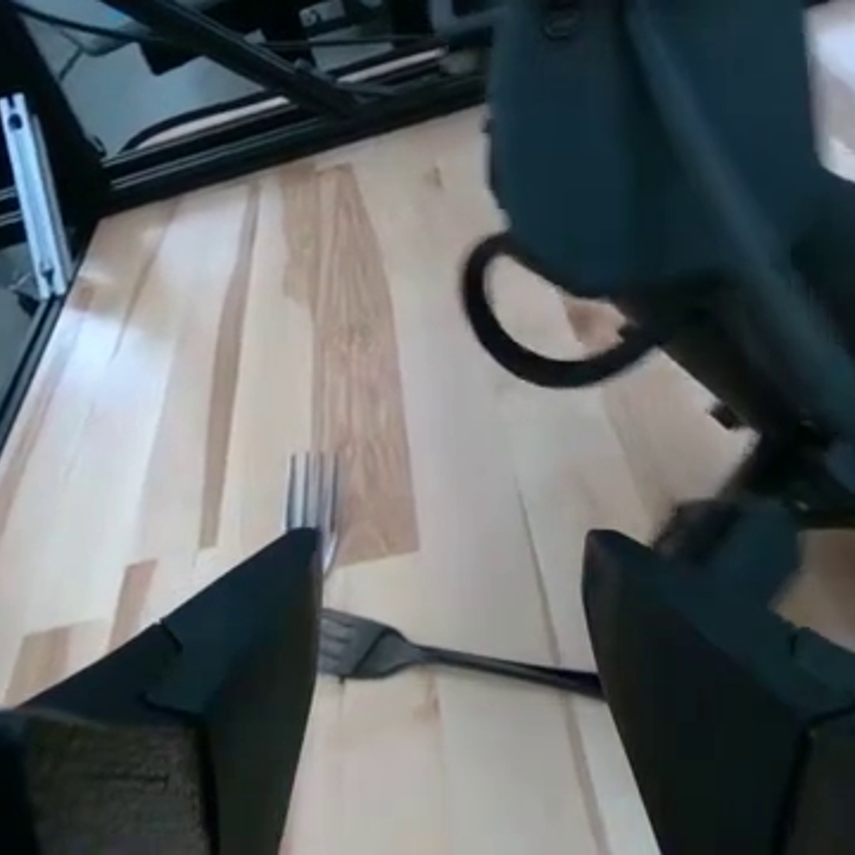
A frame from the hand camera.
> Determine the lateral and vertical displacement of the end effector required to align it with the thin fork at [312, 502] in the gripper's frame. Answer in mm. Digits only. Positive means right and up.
(-42, -95)
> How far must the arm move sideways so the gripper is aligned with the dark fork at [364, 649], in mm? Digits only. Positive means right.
-18
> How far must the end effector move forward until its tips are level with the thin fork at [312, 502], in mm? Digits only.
214
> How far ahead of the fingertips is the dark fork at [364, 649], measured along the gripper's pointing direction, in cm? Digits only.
13.9
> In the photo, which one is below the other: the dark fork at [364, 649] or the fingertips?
the dark fork at [364, 649]
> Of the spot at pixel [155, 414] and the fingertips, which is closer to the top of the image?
the spot at pixel [155, 414]
